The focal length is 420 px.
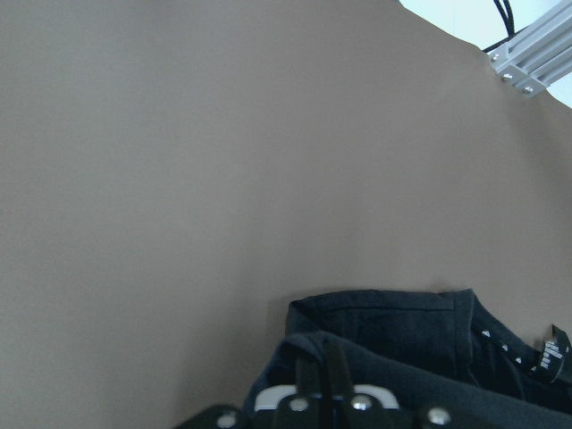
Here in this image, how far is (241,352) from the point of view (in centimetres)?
26.2

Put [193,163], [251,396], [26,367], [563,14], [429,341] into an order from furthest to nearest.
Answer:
1. [563,14]
2. [429,341]
3. [193,163]
4. [26,367]
5. [251,396]

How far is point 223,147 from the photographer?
0.32 meters

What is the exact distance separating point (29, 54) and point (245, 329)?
0.761ft

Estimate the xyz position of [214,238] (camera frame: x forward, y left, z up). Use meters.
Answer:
(0.285, 0.049, -0.015)

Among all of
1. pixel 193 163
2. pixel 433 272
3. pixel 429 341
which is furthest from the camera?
pixel 433 272

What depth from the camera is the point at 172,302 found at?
256mm

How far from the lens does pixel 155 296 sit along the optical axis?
0.25m

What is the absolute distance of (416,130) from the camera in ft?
1.38

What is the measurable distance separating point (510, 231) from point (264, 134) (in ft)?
0.93

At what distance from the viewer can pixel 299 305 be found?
28.7 centimetres

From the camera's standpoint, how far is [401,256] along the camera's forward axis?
0.35 meters

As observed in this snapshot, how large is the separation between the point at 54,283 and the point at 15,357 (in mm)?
41

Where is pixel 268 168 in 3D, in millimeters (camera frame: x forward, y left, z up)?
(328, 14, 38)

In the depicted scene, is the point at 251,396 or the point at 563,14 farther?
the point at 563,14

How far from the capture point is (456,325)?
1.105ft

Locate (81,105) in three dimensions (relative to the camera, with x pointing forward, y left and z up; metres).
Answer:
(0.280, 0.138, 0.075)

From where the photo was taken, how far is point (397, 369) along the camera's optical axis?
0.20 m

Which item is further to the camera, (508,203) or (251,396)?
(508,203)

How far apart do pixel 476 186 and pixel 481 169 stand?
0.083ft

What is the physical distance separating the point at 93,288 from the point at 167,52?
0.19 metres

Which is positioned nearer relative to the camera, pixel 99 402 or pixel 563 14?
pixel 99 402

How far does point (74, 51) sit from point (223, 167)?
131 mm
